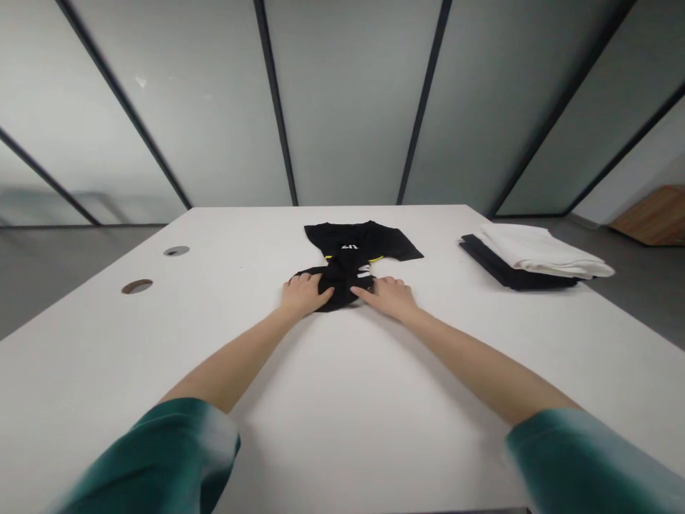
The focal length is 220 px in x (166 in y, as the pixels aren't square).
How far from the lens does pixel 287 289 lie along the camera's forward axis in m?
0.47

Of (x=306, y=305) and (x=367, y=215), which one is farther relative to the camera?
(x=367, y=215)

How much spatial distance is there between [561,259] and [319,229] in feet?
2.08

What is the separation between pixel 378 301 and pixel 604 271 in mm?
470

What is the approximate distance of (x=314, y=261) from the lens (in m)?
0.61

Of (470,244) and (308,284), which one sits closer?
(308,284)

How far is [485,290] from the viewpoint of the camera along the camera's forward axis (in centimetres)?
52.3

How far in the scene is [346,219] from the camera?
0.84 meters

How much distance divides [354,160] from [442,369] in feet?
6.58

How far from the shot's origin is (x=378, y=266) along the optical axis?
1.931 feet

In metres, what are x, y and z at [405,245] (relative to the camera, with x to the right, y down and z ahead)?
(0.192, -0.048, 0.682)

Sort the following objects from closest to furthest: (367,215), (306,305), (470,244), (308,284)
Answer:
(306,305), (308,284), (470,244), (367,215)

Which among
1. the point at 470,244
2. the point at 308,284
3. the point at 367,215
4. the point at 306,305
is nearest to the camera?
the point at 306,305

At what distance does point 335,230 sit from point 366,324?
1.461 ft

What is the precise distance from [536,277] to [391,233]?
1.312 ft

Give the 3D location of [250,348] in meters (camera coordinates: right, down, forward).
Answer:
(-0.140, 0.185, 0.337)

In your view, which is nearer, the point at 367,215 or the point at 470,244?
the point at 470,244

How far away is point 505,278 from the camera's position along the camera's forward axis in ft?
1.80

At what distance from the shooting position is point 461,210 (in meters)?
0.97

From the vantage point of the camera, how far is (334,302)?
1.552 ft

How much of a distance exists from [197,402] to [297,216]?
2.504 ft

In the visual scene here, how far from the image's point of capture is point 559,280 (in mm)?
538

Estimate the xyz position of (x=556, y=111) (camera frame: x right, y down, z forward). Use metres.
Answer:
(1.533, -1.385, 1.612)
